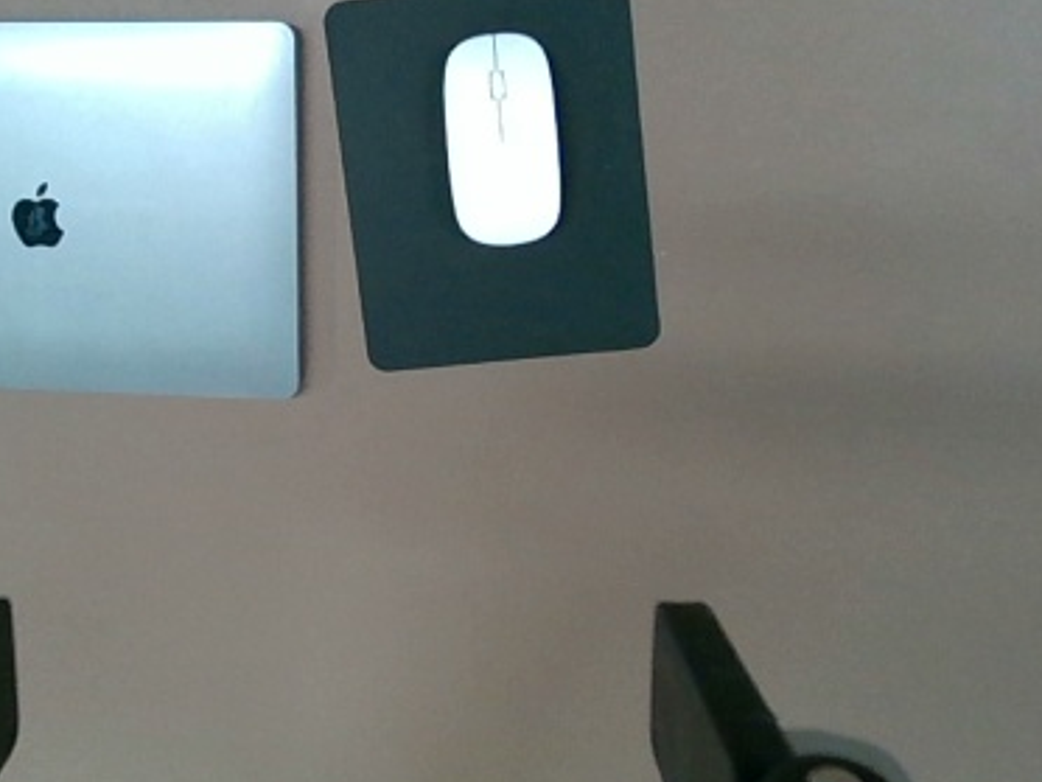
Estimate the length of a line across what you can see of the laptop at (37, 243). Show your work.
Actual size ≈ 21.0 cm
Opposite edges: (37, 23), (37, 388)
Size in pixels = 388 - 23 = 365 px
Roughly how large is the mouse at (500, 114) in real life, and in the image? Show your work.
Actual size ≈ 11.3 cm
Opposite edges: (496, 32), (507, 244)
Size in pixels = √((507 - 496)² + (244 - 32)²) = 212 px
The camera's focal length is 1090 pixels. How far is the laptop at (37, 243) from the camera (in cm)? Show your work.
Depth = focal length · actual size / size in pixels = 1090 · 21.0 / 365 = 62.7 cm
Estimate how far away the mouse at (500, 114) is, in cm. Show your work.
Depth = focal length · actual size / size in pixels = 1090 · 11.3 / 212 = 58.1 cm
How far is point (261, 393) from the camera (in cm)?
62.4
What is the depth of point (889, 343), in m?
0.592
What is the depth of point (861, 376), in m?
0.596
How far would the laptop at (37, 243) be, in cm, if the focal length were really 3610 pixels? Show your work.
Depth = focal length · actual size / size in pixels = 3610 · 21.0 / 365 = 207.7 cm
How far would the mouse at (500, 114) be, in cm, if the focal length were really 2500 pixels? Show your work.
Depth = focal length · actual size / size in pixels = 2500 · 11.3 / 212 = 133.3 cm
